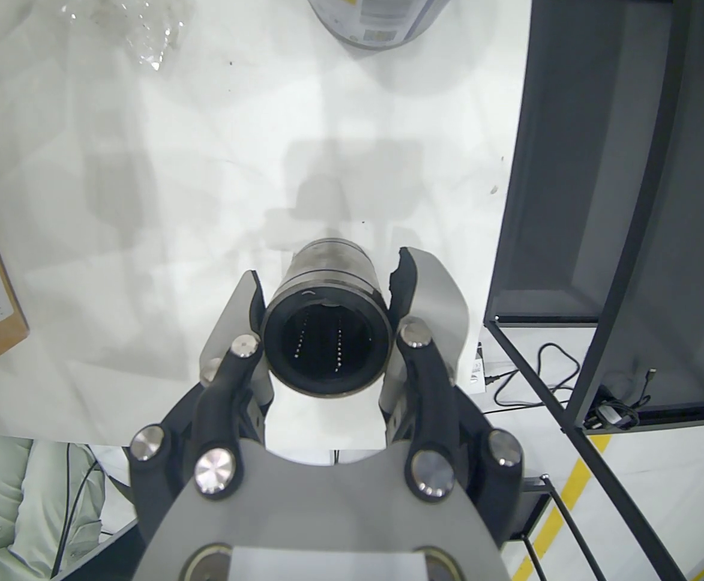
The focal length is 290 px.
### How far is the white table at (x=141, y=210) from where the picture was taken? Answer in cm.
15.0 cm

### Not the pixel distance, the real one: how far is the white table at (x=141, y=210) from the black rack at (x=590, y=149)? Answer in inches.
35.5 in

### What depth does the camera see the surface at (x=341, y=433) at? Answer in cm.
23.6 cm

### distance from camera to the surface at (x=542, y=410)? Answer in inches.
41.5 in

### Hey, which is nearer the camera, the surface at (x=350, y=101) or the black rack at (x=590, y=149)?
the surface at (x=350, y=101)

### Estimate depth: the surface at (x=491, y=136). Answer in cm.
13.4 cm

